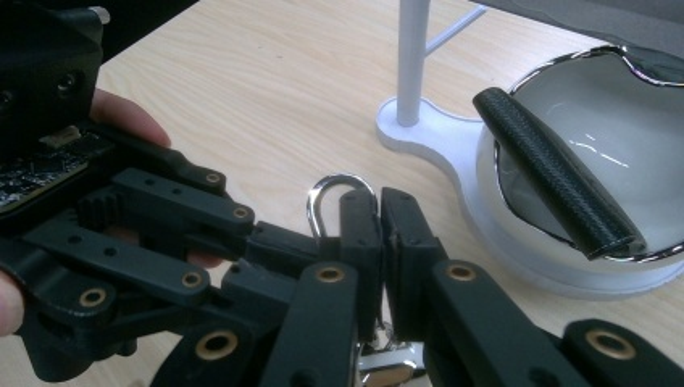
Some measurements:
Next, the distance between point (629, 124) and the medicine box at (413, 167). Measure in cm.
Not in frame.
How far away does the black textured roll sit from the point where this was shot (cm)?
16.0
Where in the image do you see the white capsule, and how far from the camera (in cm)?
Not found.
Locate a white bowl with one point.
(528, 234)
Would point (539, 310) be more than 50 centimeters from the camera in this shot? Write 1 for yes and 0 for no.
0
